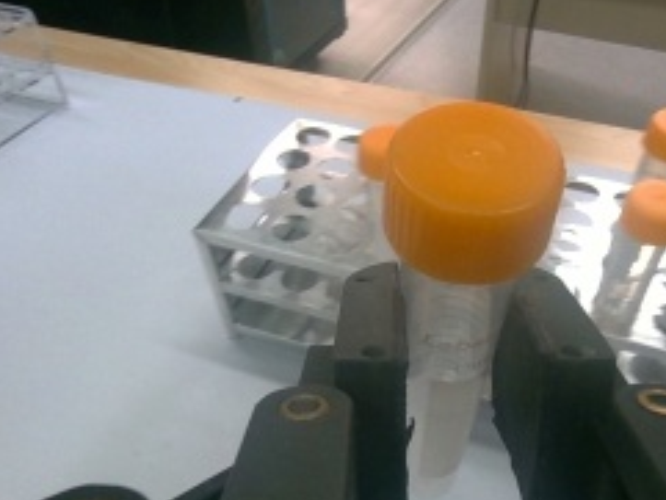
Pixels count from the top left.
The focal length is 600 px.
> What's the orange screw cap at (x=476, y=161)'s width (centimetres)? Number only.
1.7
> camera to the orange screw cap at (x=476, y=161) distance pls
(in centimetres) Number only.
6.1
